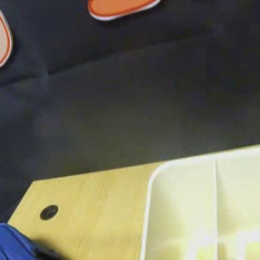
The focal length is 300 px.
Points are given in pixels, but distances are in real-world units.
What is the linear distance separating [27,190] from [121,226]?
0.440 metres

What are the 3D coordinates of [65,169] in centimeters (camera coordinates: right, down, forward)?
(-17.9, 11.9, 77.8)

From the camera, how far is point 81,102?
59.8 centimetres

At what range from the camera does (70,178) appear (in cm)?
78.2

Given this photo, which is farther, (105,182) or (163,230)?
(105,182)

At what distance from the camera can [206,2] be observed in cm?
39.4

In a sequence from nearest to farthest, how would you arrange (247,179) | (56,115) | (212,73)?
1. (247,179)
2. (212,73)
3. (56,115)

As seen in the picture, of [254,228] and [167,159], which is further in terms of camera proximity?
[167,159]

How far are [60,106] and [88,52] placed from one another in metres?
0.169

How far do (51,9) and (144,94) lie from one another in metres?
0.252

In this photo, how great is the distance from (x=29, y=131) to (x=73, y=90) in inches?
7.84

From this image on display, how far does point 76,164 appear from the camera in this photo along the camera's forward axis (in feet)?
2.484

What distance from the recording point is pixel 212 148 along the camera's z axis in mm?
627

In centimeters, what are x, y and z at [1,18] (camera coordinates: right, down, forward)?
(-24.8, -23.5, 47.0)

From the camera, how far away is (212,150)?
2.072 feet

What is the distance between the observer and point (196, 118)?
0.573m

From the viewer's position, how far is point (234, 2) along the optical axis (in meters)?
0.383

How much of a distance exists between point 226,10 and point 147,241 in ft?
1.278

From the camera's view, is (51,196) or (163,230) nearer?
(163,230)

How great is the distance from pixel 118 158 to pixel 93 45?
330mm

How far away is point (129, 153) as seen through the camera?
2.250 feet

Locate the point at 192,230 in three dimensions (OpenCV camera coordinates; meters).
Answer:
(0.101, 0.190, 0.448)

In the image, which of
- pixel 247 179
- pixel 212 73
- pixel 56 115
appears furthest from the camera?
pixel 56 115
